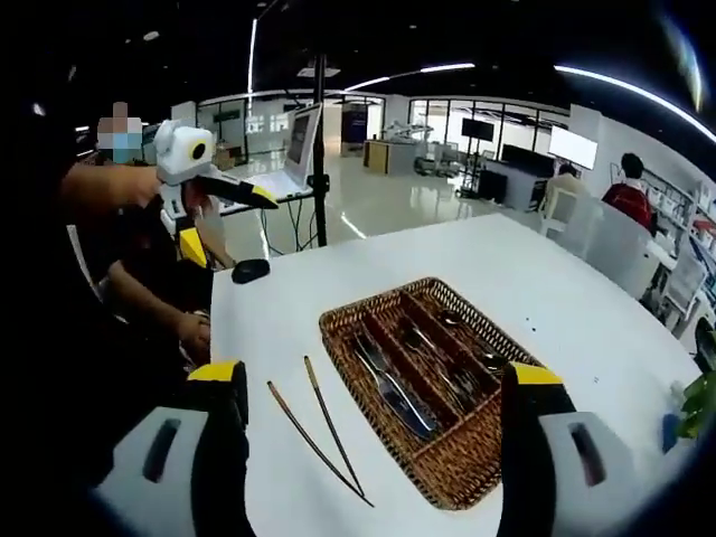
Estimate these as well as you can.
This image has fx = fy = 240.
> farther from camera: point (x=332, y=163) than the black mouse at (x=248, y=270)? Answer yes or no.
yes
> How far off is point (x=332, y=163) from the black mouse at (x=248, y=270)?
about 5.871 m
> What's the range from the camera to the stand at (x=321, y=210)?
about 0.831 m
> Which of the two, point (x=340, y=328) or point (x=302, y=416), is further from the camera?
point (x=340, y=328)
